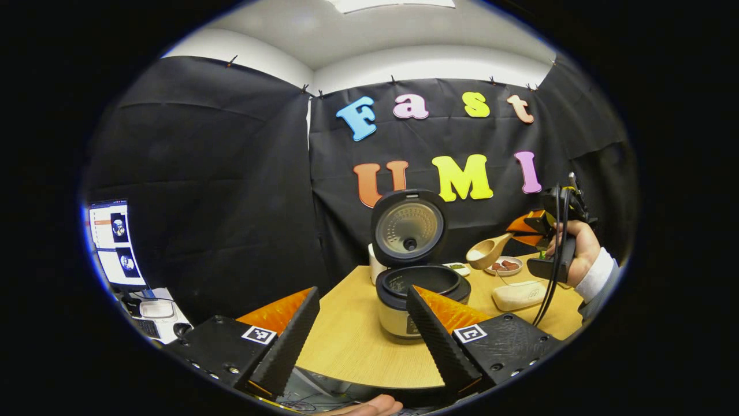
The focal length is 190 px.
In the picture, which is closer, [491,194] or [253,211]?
[253,211]

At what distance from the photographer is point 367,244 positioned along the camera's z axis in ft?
3.487

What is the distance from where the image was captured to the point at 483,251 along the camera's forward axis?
13.47 inches

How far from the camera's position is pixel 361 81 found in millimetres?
1087

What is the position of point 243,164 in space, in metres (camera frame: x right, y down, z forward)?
(-0.584, -0.230, 0.688)

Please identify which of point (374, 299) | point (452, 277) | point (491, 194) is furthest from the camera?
point (491, 194)

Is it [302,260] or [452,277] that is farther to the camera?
[302,260]

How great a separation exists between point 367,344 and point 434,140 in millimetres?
1158

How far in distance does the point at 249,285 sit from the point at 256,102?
1.056 meters

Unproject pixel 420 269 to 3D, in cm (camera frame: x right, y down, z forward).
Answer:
(15.4, 20.8, 50.6)

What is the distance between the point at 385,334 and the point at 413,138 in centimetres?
110.8

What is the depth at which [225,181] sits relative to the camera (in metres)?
0.610

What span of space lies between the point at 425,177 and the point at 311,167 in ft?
2.322

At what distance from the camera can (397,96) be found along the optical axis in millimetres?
1021

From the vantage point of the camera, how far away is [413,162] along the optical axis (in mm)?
1045

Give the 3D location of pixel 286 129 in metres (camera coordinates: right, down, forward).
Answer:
(-0.484, -0.521, 0.906)

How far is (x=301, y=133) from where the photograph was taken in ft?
3.337

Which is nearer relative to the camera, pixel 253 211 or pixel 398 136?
pixel 253 211

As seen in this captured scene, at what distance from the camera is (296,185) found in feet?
3.233

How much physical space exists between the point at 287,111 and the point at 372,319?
4.060 ft

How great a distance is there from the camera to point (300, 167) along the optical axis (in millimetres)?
1017

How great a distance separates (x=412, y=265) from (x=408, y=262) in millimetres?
21

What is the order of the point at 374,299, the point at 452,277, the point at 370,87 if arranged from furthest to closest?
the point at 370,87
the point at 374,299
the point at 452,277
